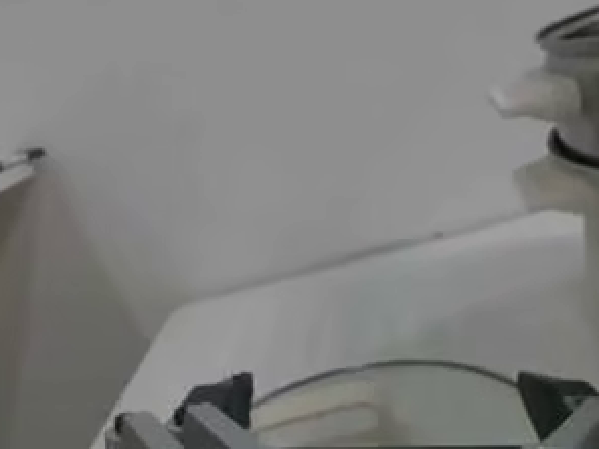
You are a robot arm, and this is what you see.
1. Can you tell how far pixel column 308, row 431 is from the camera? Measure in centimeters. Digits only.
37.5
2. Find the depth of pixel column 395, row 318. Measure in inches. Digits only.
23.3
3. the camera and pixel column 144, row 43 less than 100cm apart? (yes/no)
Yes.
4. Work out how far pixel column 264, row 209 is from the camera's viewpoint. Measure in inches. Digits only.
30.2
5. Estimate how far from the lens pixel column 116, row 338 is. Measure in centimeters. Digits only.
83.5
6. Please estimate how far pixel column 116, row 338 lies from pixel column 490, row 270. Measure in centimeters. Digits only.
46.7
